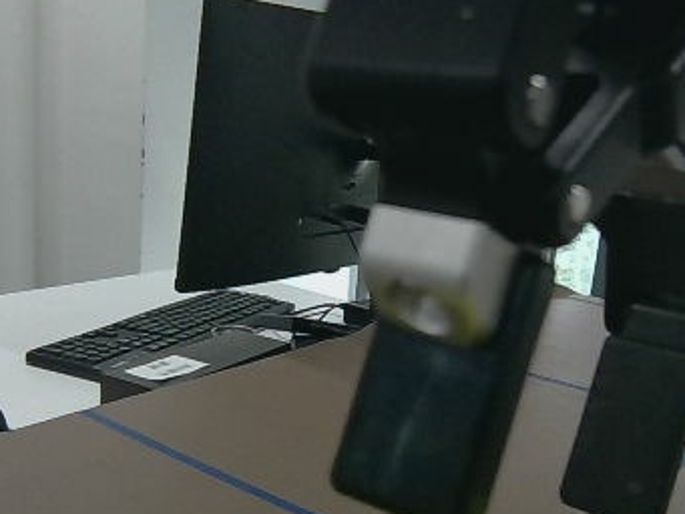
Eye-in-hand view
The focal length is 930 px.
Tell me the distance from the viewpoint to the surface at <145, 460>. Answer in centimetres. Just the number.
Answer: 67.2
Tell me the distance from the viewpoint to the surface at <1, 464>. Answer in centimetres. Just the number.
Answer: 64.9
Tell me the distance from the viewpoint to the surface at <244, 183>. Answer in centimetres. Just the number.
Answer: 104.3
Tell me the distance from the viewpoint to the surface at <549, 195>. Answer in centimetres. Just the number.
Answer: 11.8
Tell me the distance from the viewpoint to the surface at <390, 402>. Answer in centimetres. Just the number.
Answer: 12.8
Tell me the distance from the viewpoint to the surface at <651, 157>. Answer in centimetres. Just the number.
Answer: 15.4
